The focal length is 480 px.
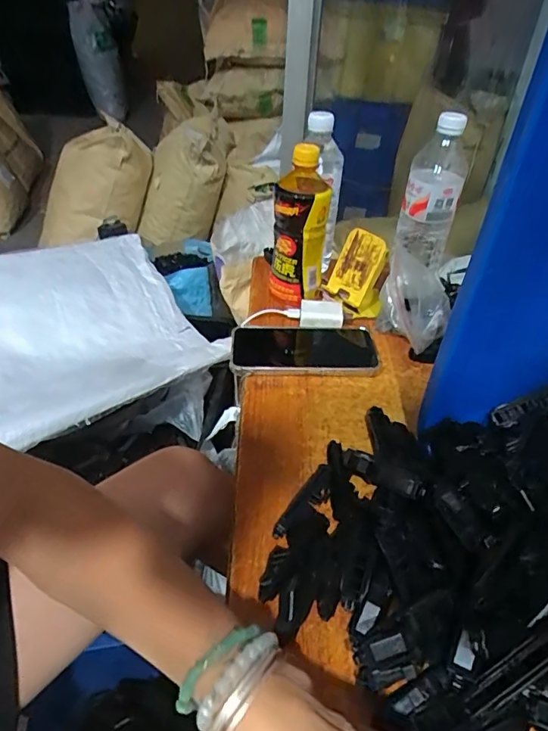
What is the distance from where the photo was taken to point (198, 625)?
0.26 metres

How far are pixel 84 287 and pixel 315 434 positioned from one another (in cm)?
66.1

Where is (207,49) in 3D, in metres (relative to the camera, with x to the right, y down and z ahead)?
(-0.262, -1.235, 1.866)

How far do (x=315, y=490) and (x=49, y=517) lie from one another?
205mm

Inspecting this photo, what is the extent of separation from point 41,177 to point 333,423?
239.3 centimetres

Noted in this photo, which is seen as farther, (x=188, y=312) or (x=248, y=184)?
(x=248, y=184)

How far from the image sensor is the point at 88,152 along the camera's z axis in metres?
1.35

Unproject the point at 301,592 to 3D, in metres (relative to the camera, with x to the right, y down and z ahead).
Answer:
(0.019, 0.154, 0.324)

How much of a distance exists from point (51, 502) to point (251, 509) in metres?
0.16

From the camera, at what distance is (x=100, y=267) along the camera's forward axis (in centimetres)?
100.4

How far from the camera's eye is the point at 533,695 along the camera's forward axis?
0.27m

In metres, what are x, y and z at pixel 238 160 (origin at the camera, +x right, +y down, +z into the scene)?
(-0.103, -0.586, 1.366)

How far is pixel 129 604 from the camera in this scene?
0.27 meters

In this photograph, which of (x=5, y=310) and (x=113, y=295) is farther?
(x=113, y=295)

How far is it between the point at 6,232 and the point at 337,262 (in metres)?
1.94

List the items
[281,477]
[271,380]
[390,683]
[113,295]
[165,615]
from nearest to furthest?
[165,615] < [390,683] < [281,477] < [271,380] < [113,295]

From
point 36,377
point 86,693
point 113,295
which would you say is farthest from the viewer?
point 113,295

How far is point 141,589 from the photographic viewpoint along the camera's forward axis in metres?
0.27

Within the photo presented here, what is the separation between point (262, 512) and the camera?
0.39m

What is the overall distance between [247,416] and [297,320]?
17.4cm

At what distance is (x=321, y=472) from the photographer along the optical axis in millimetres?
410

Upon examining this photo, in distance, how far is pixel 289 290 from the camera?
0.63m

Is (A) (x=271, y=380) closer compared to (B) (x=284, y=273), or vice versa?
(A) (x=271, y=380)
